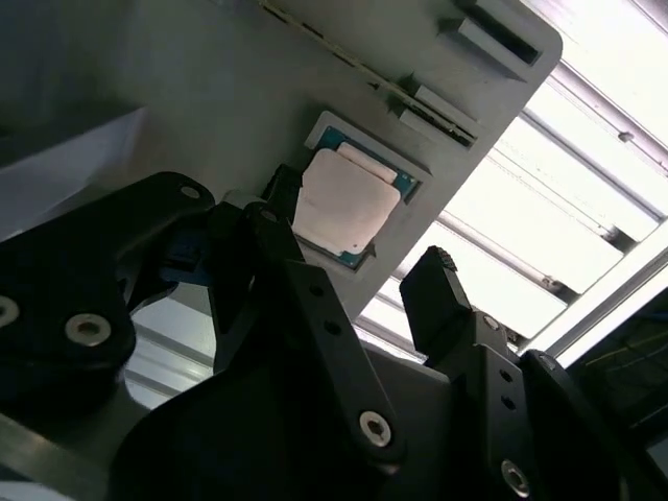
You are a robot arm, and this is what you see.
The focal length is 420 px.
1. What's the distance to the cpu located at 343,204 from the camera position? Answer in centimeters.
18.6 centimeters
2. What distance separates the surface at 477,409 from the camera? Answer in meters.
0.081 meters
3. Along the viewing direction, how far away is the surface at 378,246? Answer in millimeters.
210 millimeters
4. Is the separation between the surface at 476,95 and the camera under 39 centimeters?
yes
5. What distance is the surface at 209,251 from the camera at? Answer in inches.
4.1 inches
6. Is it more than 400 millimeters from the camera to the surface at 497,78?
no
